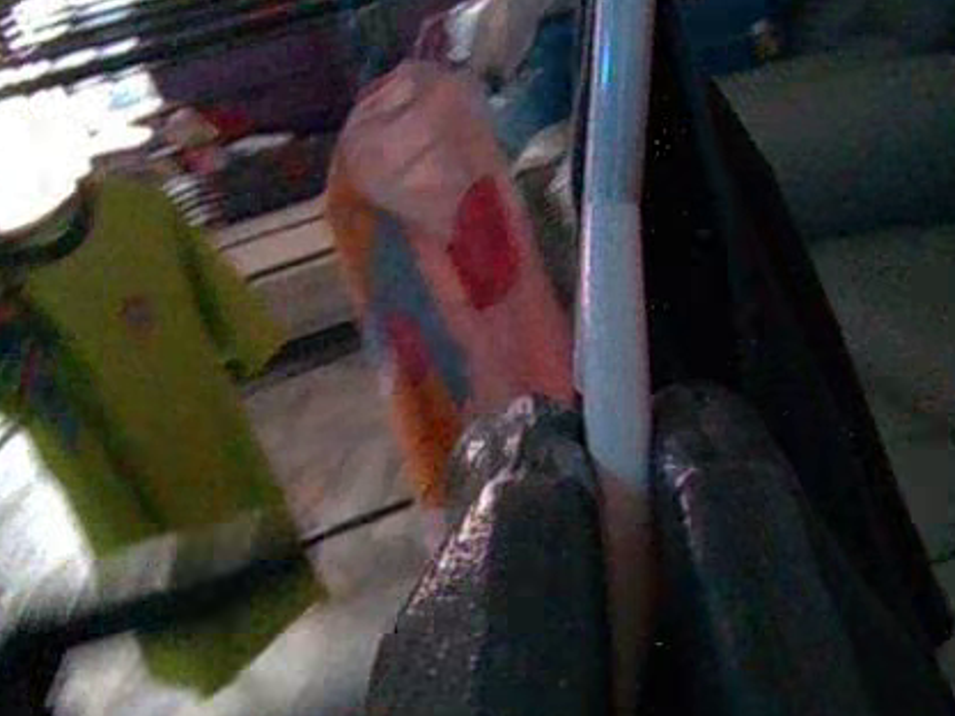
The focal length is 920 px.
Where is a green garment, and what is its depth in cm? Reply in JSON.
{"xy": [113, 347], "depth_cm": 85.7}
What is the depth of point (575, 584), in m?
0.064
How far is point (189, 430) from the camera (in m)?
0.923
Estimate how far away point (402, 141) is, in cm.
82.1
